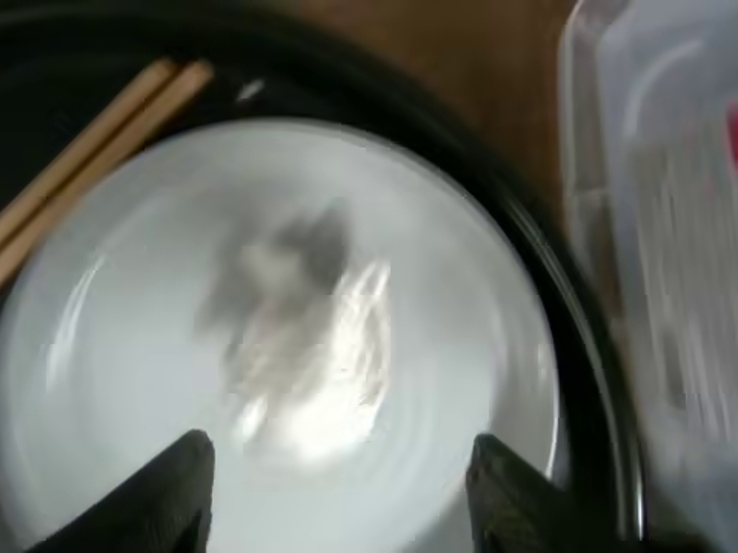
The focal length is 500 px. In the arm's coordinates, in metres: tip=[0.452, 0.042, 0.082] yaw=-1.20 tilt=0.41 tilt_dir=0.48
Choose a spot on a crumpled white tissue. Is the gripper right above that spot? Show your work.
Crumpled white tissue: pixel (311, 332)
Going straight down, the gripper lands at: (348, 368)
Error right in the picture ≈ -0.013 m
Error up in the picture ≈ 0.013 m
Picture right, in the arm's axes = (cos(yaw), sin(yaw)) = (cos(-1.20), sin(-1.20)) = (0.362, -0.932)
Picture up, in the arm's axes = (-sin(yaw), cos(yaw)) = (0.932, 0.362)
Move = error right × picture right + error up × picture up = -0.013 × (0.362, -0.932) + 0.013 × (0.932, 0.362) = (0.007, 0.017) m
Goal = tip + move = (0.452, 0.042) + (0.007, 0.017) = (0.459, 0.059) m
Distance to move = √(0.007² + 0.017²) = 0.018 m
Lined up (within 0.02 m)? 0.018 < 0.02, so yes
